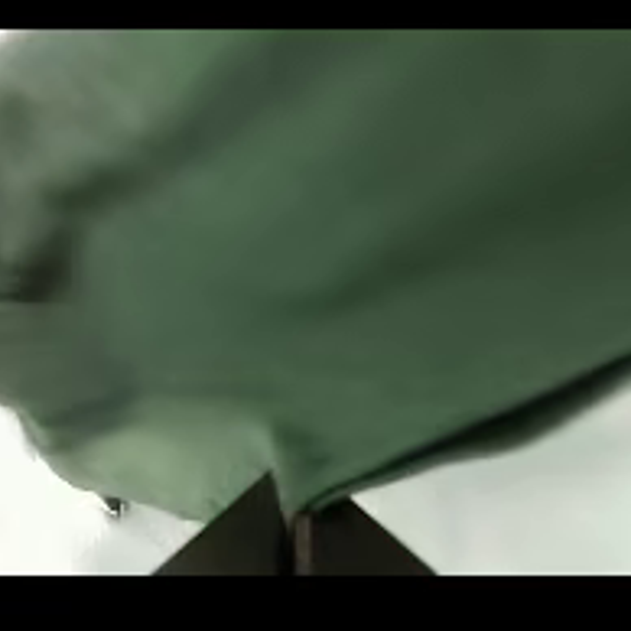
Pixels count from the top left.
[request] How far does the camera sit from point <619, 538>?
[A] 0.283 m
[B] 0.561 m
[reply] [A] 0.283 m
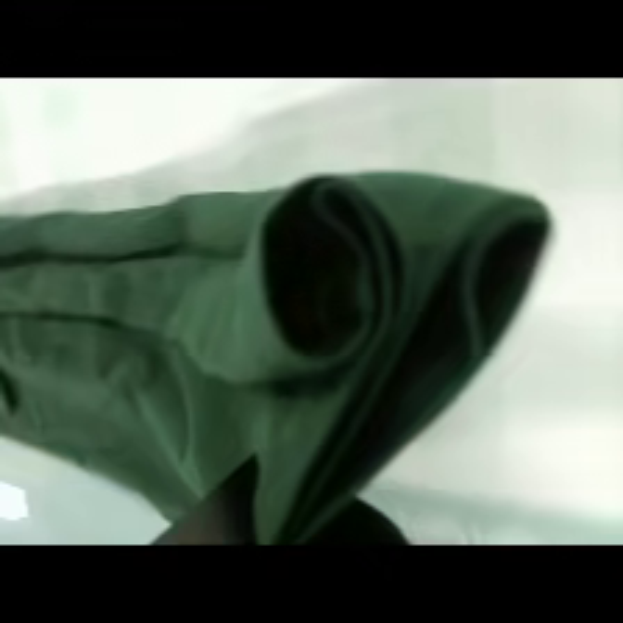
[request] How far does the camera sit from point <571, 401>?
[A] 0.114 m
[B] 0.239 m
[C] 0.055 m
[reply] [B] 0.239 m
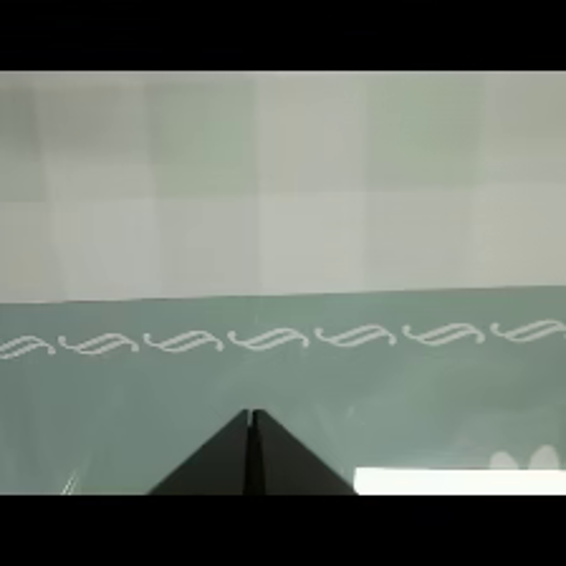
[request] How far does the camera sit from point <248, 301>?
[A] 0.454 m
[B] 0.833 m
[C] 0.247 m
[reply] [C] 0.247 m
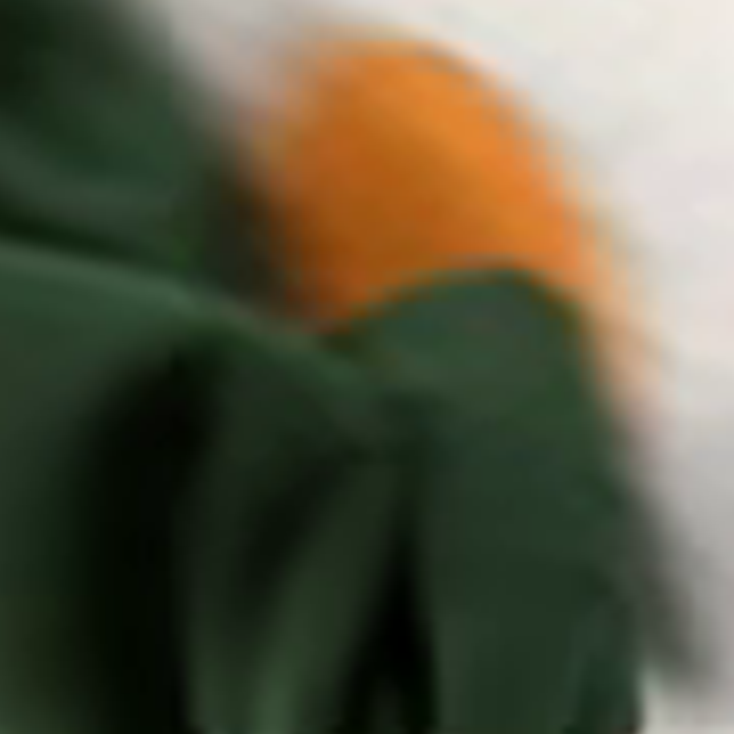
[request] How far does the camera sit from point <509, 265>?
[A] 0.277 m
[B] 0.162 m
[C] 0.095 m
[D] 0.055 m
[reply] [B] 0.162 m
